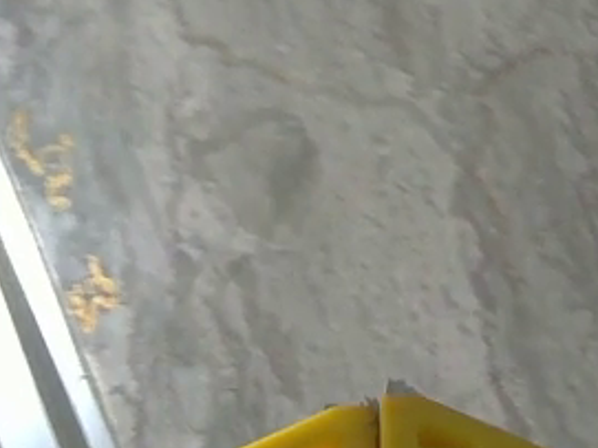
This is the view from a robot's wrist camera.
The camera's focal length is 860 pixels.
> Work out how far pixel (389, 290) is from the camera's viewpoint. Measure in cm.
18.8 cm
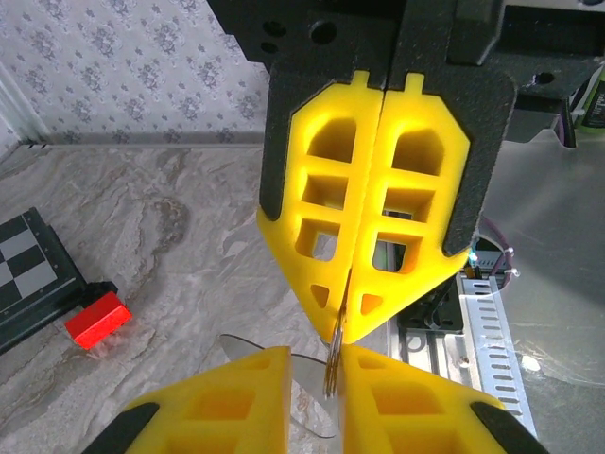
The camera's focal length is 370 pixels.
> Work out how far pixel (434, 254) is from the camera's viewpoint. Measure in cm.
8.4 cm
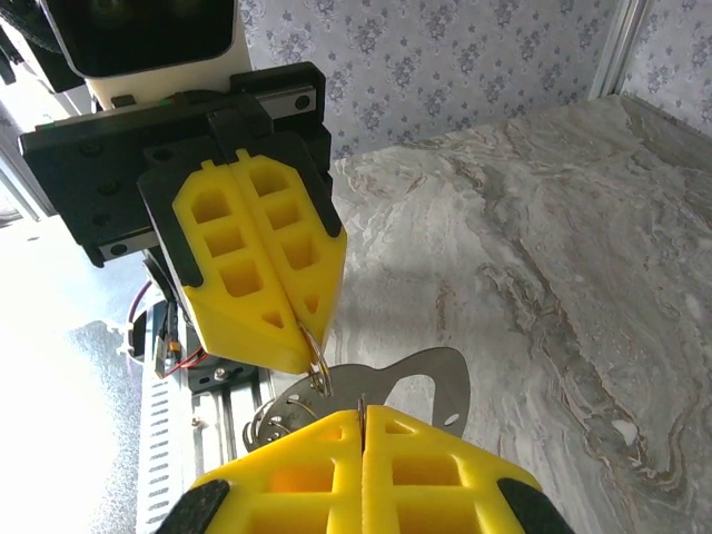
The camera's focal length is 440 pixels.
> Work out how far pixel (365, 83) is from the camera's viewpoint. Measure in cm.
69.8 cm
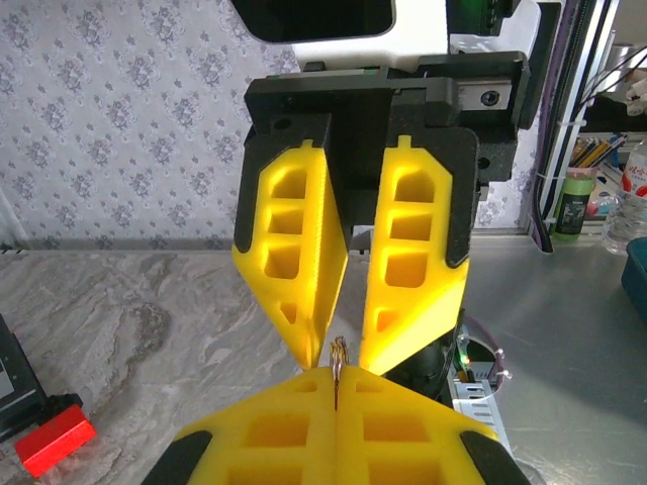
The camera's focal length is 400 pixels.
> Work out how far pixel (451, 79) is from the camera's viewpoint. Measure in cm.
12.0 cm
